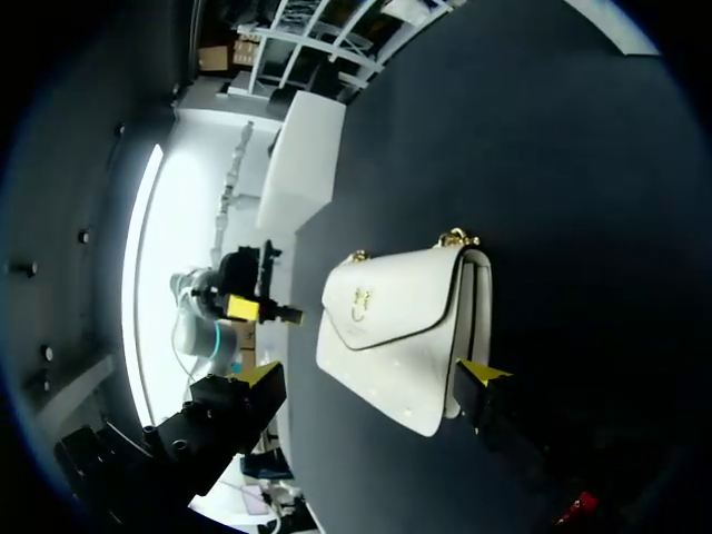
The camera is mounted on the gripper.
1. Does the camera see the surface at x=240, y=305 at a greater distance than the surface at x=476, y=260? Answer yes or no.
Yes.
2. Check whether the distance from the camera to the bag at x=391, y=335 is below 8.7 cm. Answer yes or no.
No.
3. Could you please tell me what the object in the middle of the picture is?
A cream handbag
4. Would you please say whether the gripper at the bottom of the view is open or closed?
The gripper is open.
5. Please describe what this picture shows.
A wrist-camera view shows an open gripper with yellow-tipped fingers around a cream handbag with gold hardware on a dark surface, with a robot arm and shelving in the background.
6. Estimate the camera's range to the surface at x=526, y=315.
Around 13.6 cm.
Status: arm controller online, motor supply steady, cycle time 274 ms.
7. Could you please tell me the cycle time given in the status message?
The cycle time is 274 ms.
